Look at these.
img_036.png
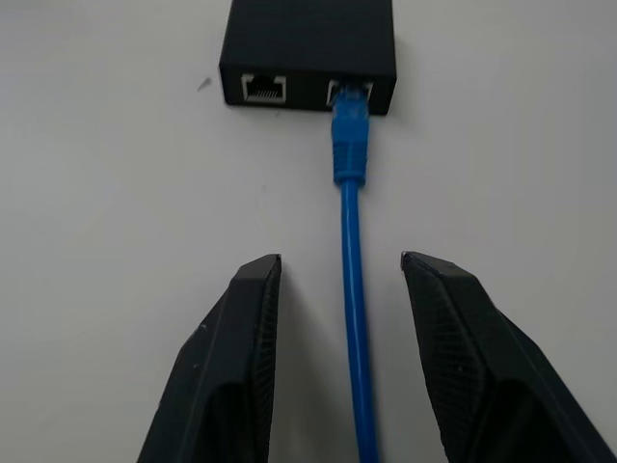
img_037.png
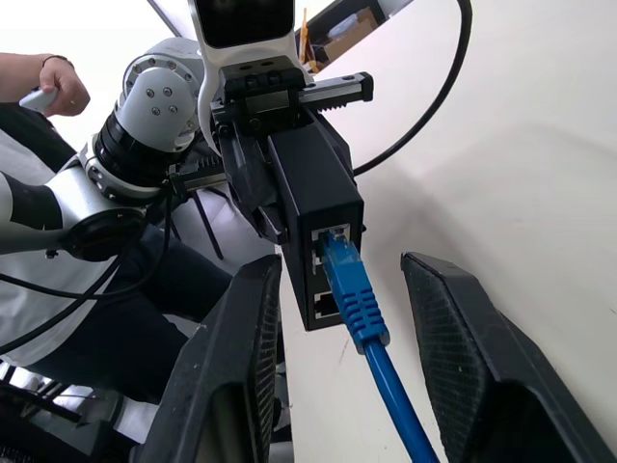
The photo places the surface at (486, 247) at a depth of 22 cm.
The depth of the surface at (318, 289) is 13 cm.
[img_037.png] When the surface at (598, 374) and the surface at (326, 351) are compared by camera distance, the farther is the surface at (326, 351).
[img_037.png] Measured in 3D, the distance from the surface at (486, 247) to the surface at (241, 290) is 18 cm.
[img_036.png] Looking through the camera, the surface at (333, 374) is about 10 cm away.
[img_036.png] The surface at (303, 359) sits 10 cm from the camera.
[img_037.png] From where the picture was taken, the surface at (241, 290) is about 8 cm away.
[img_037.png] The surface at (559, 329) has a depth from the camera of 17 cm.
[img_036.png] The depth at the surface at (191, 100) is 13 cm.
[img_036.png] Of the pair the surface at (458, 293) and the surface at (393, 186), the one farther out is the surface at (393, 186).
